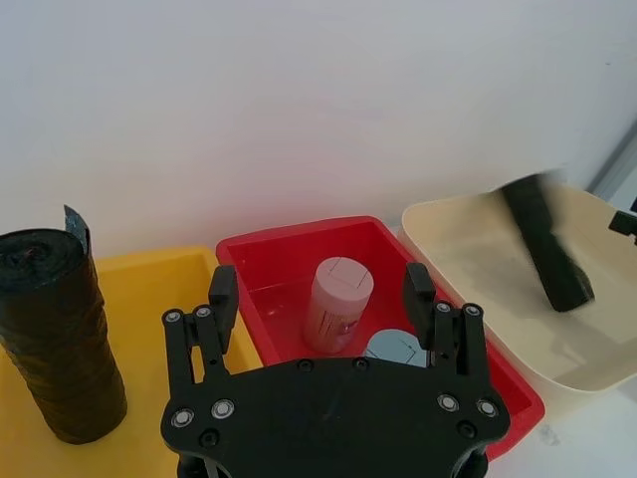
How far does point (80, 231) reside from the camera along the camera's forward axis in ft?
0.662

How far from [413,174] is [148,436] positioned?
39.4 centimetres

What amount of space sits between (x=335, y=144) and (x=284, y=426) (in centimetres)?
34.4

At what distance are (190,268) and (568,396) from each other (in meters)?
0.321

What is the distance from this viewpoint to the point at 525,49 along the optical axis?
0.454m

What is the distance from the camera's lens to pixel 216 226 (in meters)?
0.399

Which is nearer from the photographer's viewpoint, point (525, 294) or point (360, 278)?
point (360, 278)

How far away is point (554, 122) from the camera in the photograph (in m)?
0.573

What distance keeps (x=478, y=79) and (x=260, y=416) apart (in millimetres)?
460

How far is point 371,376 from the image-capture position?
0.109m

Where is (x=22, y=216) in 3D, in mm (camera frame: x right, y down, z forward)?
(-228, -13, 298)

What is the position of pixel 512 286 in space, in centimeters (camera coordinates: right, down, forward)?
(24.0, 6.7, 48.9)

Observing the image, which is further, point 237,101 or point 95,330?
point 237,101

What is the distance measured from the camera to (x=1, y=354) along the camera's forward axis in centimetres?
30.3

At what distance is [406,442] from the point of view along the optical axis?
92 millimetres

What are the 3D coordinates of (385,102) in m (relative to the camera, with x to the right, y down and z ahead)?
(0.068, -0.136, 0.407)

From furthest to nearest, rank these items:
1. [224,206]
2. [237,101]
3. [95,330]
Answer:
[224,206] > [237,101] > [95,330]

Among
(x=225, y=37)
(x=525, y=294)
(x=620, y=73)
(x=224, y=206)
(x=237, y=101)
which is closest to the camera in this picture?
(x=225, y=37)

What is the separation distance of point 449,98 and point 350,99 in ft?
0.446

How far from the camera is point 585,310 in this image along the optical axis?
472 millimetres

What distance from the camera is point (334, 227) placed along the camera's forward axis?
1.315ft

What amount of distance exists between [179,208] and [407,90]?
260 millimetres

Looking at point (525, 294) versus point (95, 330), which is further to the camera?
point (525, 294)
